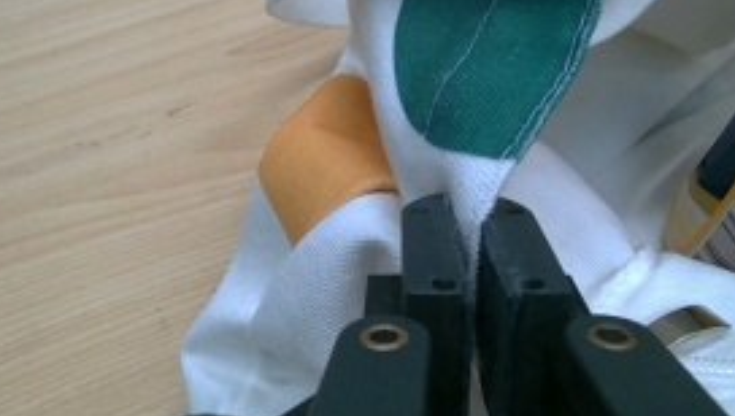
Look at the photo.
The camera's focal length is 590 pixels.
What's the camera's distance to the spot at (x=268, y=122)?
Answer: 24.0 cm.
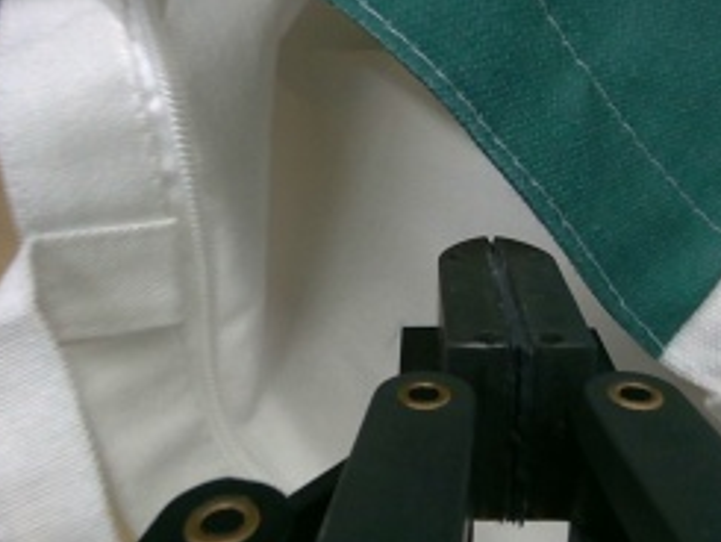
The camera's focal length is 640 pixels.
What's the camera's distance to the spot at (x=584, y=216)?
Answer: 10.0 cm.
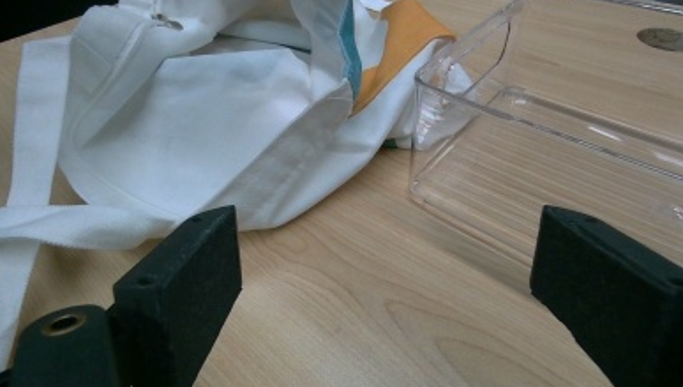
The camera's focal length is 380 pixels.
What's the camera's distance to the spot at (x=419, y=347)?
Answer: 16.7 cm.
